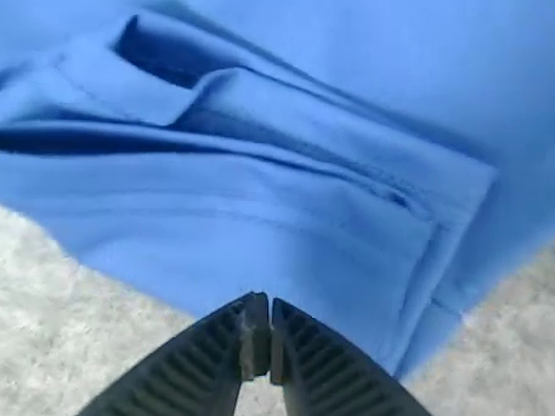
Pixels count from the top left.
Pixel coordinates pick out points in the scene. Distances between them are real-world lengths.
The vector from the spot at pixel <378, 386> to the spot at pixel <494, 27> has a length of 88 mm.
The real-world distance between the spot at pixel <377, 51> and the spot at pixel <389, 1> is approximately 11 mm.
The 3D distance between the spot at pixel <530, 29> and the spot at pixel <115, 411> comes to 121 mm.
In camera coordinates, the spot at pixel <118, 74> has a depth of 125 mm.
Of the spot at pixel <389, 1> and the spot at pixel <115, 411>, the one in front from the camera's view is the spot at pixel <115, 411>.
